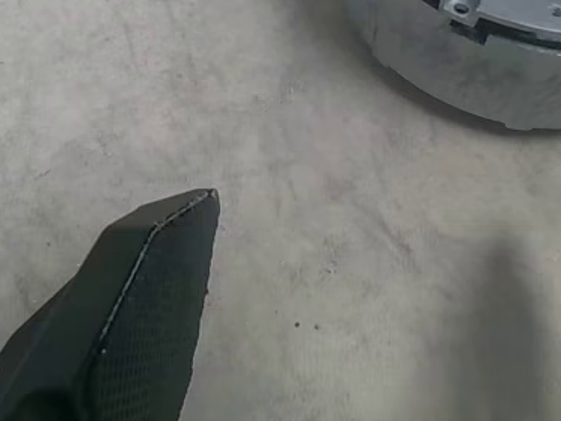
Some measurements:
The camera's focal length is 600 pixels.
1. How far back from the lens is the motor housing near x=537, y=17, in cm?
approx. 8.7 centimetres
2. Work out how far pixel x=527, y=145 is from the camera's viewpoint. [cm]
approx. 11.1 centimetres
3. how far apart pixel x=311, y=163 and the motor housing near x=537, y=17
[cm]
approx. 4.7 centimetres
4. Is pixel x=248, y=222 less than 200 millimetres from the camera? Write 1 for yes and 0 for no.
1
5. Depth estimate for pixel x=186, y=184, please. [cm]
approx. 10.9 centimetres
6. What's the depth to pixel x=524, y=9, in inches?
approx. 3.4 inches
